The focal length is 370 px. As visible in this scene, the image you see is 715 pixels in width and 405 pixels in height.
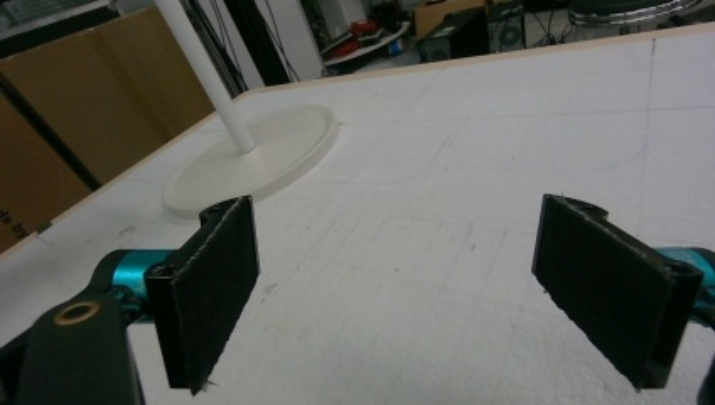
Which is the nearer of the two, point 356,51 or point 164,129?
point 164,129

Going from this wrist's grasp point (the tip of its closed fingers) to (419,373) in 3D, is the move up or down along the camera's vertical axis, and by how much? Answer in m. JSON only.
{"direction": "down", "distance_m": 0.066}

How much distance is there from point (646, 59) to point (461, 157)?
0.186 m

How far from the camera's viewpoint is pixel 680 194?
18.7cm

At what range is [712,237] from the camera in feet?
0.534

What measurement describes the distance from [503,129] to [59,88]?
1505mm

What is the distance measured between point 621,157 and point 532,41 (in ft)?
5.939

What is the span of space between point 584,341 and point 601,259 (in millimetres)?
88

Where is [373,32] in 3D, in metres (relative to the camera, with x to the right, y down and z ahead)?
(0.125, -1.224, 2.618)

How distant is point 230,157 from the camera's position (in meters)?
0.414

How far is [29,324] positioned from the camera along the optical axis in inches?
11.55

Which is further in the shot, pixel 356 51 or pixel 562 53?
pixel 356 51

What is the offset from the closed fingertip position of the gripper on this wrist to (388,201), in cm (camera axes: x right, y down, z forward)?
(1.5, -1.0, 15.4)

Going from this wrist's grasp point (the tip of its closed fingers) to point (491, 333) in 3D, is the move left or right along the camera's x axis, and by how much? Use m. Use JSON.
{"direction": "right", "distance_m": 0.051}

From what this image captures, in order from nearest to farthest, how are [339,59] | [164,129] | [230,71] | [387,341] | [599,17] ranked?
1. [387,341]
2. [599,17]
3. [230,71]
4. [164,129]
5. [339,59]

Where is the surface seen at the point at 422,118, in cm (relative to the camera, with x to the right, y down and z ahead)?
(6.4, -8.2, 35.4)

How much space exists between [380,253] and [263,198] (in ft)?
0.487

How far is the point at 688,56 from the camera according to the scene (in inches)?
11.29

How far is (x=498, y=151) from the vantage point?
27.2 cm

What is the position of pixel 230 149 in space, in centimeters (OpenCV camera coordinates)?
(-15.1, -6.5, 43.8)

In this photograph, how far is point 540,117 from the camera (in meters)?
0.289

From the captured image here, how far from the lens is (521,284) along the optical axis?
17.7 centimetres

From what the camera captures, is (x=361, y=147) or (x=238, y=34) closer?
(x=361, y=147)

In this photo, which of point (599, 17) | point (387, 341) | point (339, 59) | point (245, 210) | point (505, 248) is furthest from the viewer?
point (339, 59)

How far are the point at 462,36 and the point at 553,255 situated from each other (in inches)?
67.97

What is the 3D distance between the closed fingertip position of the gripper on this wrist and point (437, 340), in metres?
0.084

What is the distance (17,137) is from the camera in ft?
3.753
